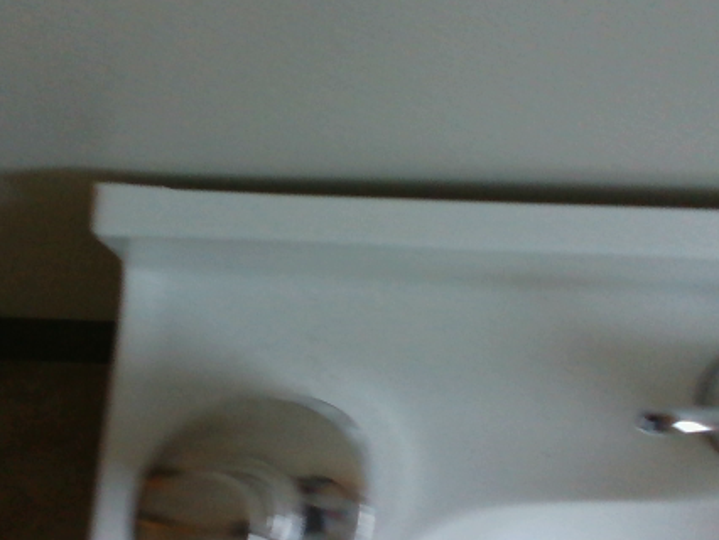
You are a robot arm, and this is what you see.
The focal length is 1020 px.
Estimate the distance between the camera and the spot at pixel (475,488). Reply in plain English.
Around 39.9cm.

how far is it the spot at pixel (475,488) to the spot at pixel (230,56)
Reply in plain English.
Around 21.8cm.

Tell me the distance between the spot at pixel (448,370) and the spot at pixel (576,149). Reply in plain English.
About 12.1cm, straight-line.

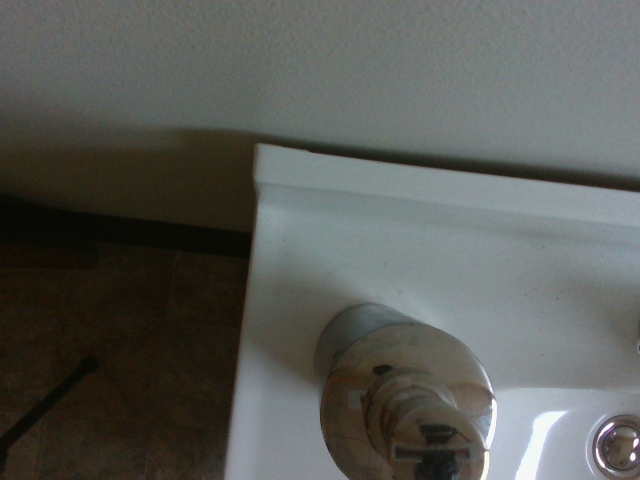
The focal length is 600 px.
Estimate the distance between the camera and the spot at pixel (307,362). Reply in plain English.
Around 34.3cm.

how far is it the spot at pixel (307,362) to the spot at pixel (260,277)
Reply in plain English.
Around 5.5cm.

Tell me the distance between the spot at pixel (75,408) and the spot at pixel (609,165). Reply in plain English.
About 112.9cm, straight-line.

